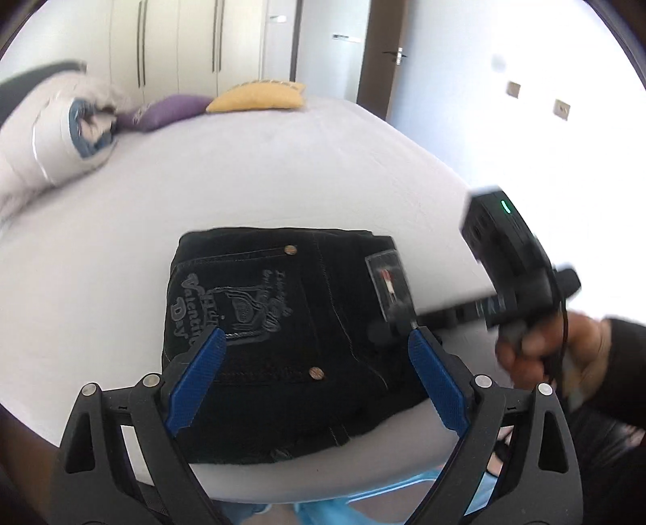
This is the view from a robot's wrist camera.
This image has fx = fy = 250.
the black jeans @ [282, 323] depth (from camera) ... 7.6 inches
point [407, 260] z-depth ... 12.6 inches
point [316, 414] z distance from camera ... 6.0 inches
